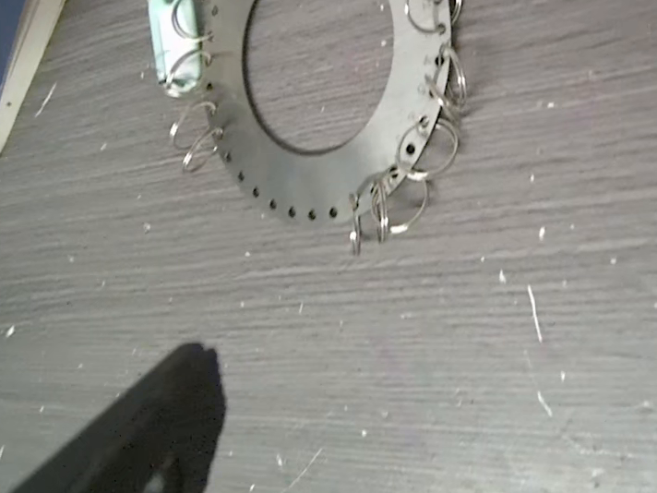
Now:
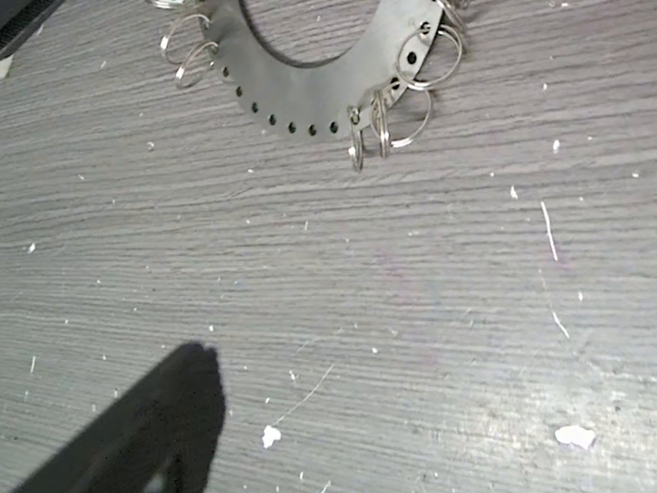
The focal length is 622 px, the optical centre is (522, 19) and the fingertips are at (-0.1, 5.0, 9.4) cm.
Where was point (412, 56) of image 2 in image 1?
[410, 148]
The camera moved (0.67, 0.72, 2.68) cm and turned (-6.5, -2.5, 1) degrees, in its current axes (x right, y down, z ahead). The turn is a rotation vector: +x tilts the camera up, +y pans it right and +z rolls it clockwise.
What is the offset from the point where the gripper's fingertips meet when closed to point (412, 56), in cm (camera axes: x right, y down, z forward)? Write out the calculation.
Same point in image 1: (410, 148)
Lens distortion: small
Without the rotation = (410, 148) rotated by (6.5, 2.5, -1) degrees = (441, 77)
Parallax in x = 441 - 412 = 29 px
Pixels from centre = 441 - 522 = -81 px
Depth = (focal length · move right - pixels from centre · move ahead) / parallax = (622 · 0.67 - (-81) · 2.68) / 29 = (416.74 - (-217.08)) / 29 = 633.82 / 29 = 21.9 cm
Right of the camera = (x - centre x) · depth / focal length = (412 - 522) · 21.9 / 622 = -3.9 cm
Down from the camera = (y - centre y) · depth / focal length = (56 - 19) · 21.9 / 622 = 1.3 cm
Offset = (right, down, depth) - fingertips = (-3.9, 1.3, 21.9) - (-0.1, 5.0, 9.4) = (-3.8, -3.7, 12.5) cm
Is that point where the fingertips would close? no
